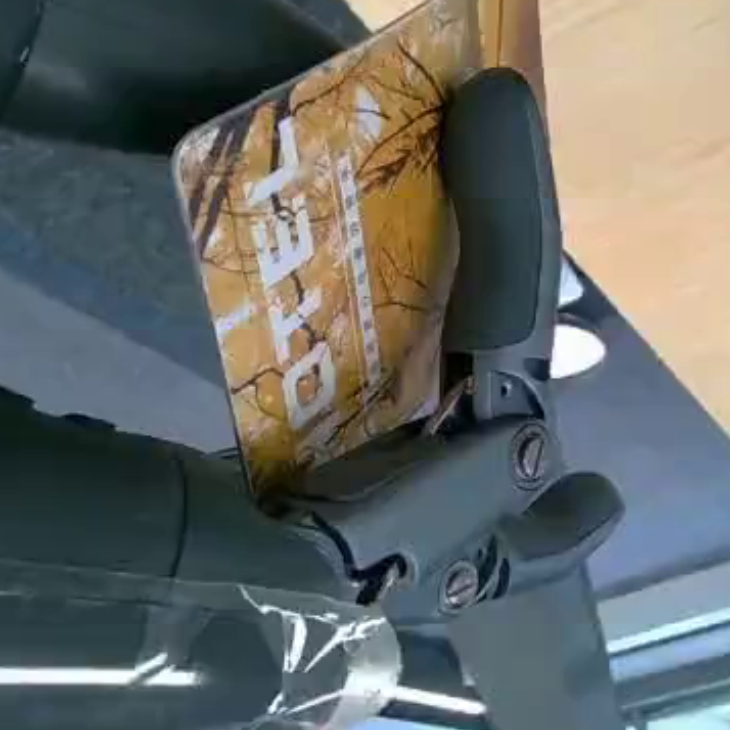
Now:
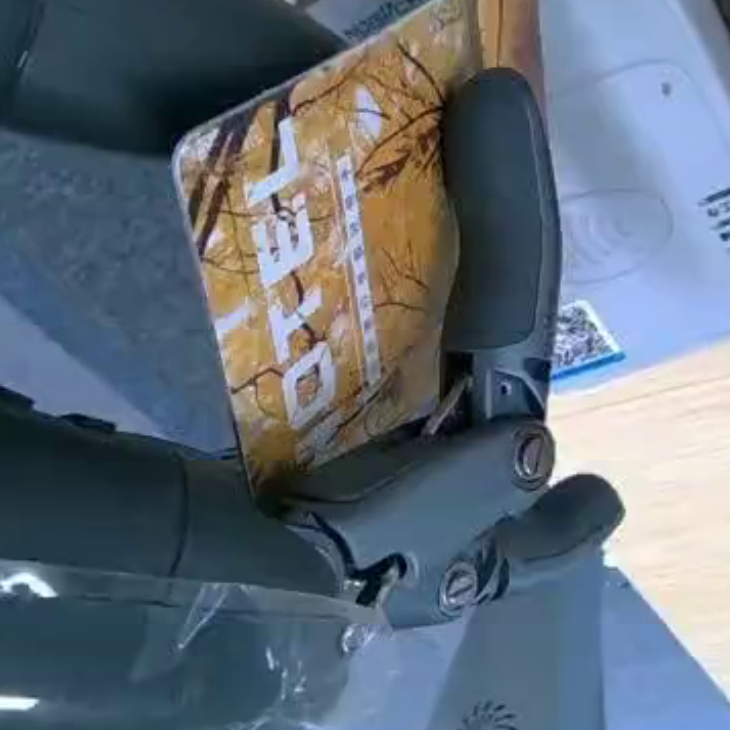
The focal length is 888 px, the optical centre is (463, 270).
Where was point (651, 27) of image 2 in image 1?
out of view
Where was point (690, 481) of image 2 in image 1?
[607, 111]
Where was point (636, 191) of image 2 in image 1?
out of view
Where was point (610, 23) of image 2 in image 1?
out of view
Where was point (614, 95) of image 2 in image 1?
out of view
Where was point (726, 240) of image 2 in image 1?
out of view
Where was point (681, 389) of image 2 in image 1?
out of view
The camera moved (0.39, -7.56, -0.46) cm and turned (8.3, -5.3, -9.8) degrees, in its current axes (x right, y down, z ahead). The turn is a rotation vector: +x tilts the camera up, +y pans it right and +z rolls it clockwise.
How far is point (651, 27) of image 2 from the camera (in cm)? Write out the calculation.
In image 1: out of view, so can't triangulate
Estimated depth ≈ 16.3 cm
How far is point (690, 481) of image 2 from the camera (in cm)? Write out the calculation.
In image 1: (607, 111)
Lens distortion: small
Without the rotation = (607, 111) rotated by (-8.3, 5.3, 9.8) degrees = (704, 273)
Parallax in y = 273 - 481 = -208 px
Pixels from centre = 273 - 270 = 3 px
Depth = (focal length · move down - pixels from centre · move ahead) / parallax = (888 · (-7.56) - 3 · (-0.46)) / (-208) = (-6713.28 - (-1.38)) / (-208) = -6711.9 / (-208) = 32.3 cm
